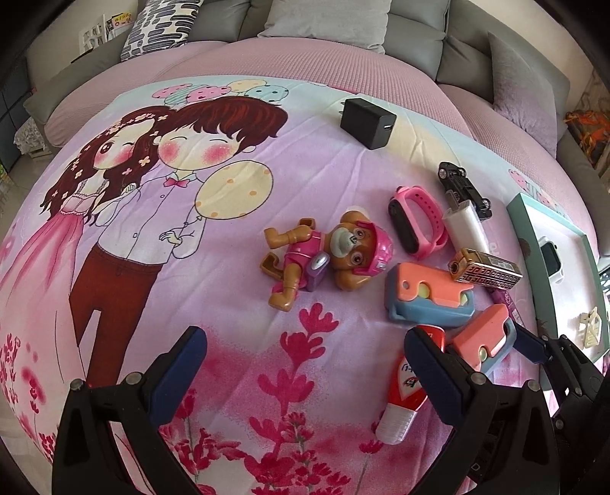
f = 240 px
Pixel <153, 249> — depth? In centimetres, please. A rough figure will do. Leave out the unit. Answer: 15
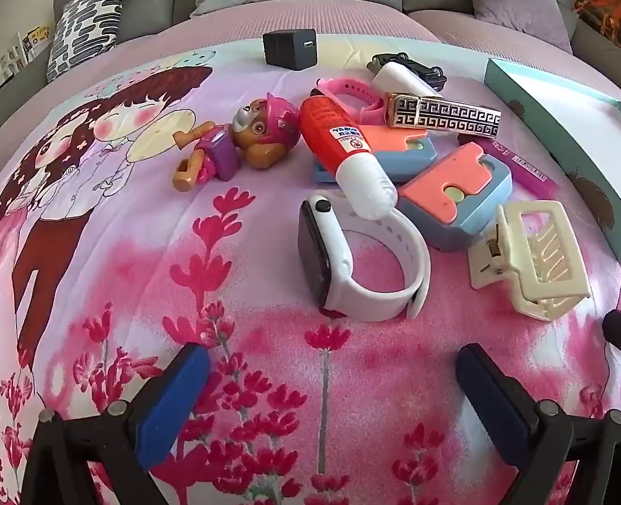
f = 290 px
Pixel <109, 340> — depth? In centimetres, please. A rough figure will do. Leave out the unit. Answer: 11
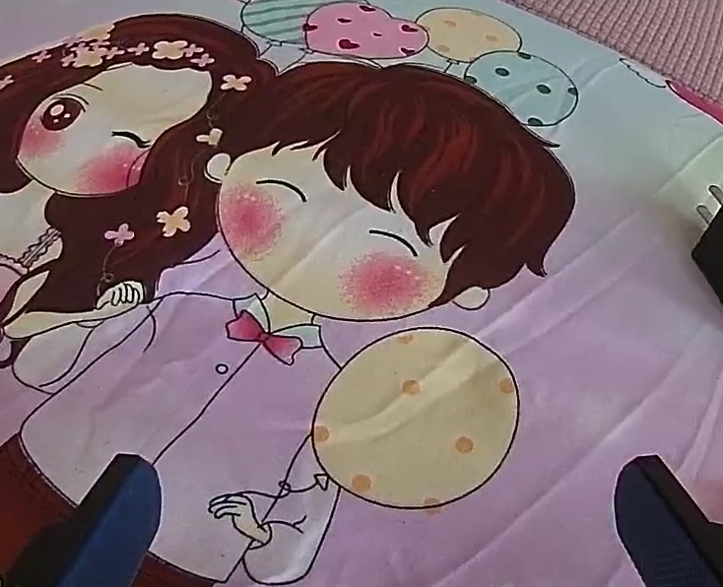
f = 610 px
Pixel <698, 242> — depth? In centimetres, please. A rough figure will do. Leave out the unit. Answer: 23
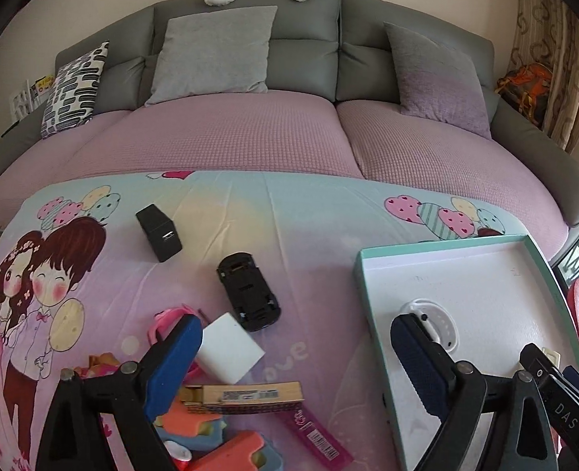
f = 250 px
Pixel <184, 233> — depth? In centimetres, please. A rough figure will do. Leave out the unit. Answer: 26
